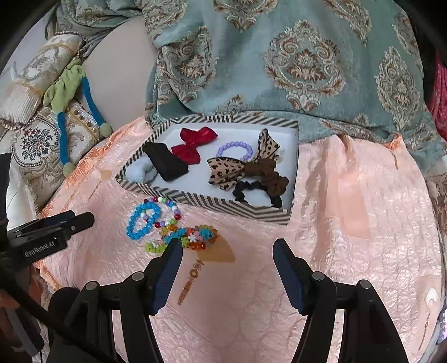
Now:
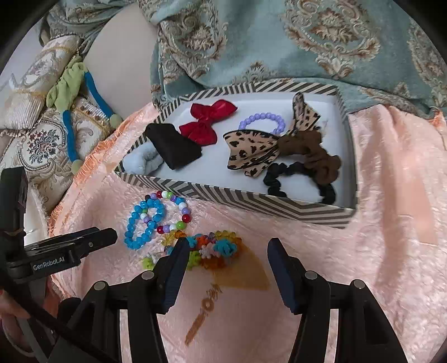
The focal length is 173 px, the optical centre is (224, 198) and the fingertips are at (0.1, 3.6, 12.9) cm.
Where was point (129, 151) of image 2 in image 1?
[128, 162]
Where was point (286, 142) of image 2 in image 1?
[250, 167]
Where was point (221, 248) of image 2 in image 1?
[204, 233]
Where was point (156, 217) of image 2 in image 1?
[155, 215]
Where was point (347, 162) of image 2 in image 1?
[292, 181]
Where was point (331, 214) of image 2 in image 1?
[275, 214]
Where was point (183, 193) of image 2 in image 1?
[175, 199]
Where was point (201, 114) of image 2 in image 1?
[189, 138]
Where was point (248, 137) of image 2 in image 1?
[224, 163]
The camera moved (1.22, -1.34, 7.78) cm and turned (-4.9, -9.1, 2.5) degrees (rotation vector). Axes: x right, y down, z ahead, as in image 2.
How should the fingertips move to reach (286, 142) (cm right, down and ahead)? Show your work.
In image 1: (250, 167)
Lens distortion: small
With the camera's turn undone = (250, 167) rotated by (4.9, 9.1, -2.5) degrees = (278, 148)
Disparity in x = 278 - 286 = -8 px, too small to triangulate
Depth ≈ 15.8 cm
Right of the camera ≈ 6.2 cm
Down from the camera ≈ -5.6 cm
From the fingertips = (right, down, depth) - fingertips = (6.2, -5.6, 15.8) - (0.1, 3.6, 12.9) = (6.1, -9.2, 2.9) cm
If I closed now, would that point be between the fingertips? no
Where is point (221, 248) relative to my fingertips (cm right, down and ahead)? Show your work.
In image 1: (204, 233)
Lens distortion: small
With the camera's turn undone = (204, 233) rotated by (4.9, 9.1, -2.5) degrees = (233, 218)
Disparity in y = 218 - 248 = -30 px
Pixels from centre = 218 - 198 = 20 px
Depth = (focal length * move down - pixels from centre * move ahead) / disparity = (173 * (-1.34) - 20 * 7.78) / (-30) = (-231.82 - 155.6) / (-30) = -387.42 / (-30) = 12.9 cm
Right of the camera ≈ -0.3 cm
Down from the camera ≈ 3.9 cm
From the fingertips = (right, down, depth) - fingertips = (-0.3, 3.9, 12.9) - (0.1, 3.6, 12.9) = (-0.4, 0.3, 0.0) cm
If I closed now, would that point be between the fingertips? yes
